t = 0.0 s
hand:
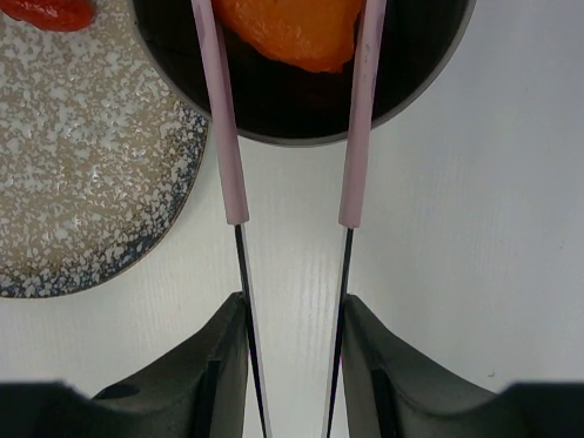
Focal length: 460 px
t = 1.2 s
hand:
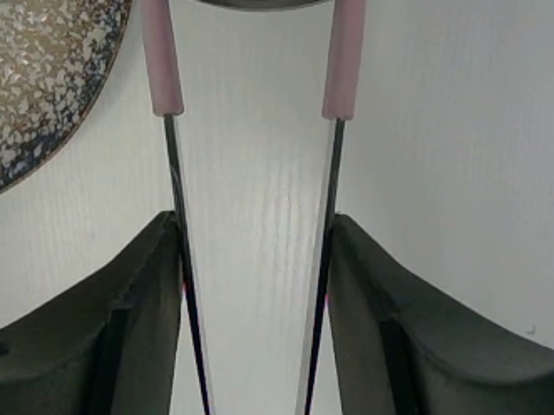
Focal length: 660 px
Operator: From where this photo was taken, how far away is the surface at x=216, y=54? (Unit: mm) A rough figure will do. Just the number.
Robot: 304
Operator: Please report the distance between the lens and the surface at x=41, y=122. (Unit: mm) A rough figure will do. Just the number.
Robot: 305
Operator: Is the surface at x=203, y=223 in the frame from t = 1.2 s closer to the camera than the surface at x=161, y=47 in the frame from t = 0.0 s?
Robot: No
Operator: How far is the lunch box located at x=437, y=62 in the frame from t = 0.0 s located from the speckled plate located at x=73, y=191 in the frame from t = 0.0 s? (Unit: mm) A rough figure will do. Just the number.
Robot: 256
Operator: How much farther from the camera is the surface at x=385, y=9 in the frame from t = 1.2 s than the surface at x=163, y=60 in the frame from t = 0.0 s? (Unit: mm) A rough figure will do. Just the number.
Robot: 151
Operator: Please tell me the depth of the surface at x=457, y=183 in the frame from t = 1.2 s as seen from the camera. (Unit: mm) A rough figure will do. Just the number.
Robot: 326
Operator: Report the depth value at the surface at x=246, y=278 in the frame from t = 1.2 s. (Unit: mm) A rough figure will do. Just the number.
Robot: 347
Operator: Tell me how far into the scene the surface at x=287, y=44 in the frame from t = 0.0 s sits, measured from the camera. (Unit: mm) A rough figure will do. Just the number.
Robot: 121
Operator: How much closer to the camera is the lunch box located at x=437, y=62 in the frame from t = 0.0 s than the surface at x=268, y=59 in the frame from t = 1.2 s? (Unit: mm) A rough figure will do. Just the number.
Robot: 164
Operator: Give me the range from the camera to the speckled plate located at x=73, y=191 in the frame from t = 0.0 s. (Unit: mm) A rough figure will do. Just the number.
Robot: 310
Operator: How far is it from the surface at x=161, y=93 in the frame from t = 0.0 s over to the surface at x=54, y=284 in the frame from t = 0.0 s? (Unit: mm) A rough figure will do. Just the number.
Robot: 150
